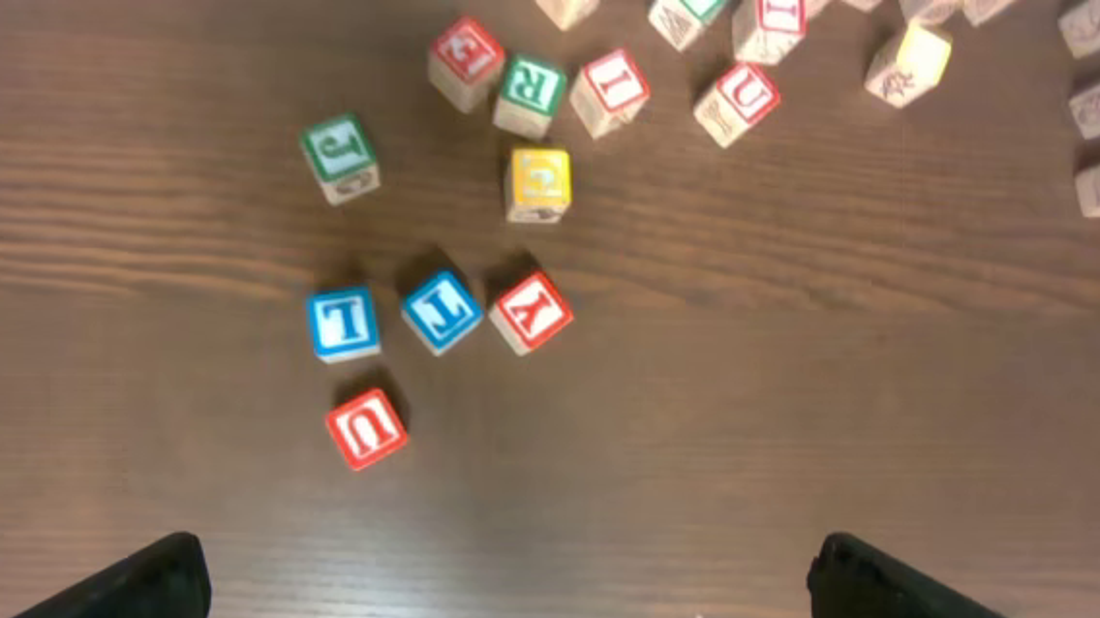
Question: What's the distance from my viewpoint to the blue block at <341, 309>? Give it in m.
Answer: About 0.309 m

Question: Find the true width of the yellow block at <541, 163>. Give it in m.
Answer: About 0.030 m

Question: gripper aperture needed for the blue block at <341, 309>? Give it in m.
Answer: About 0.030 m

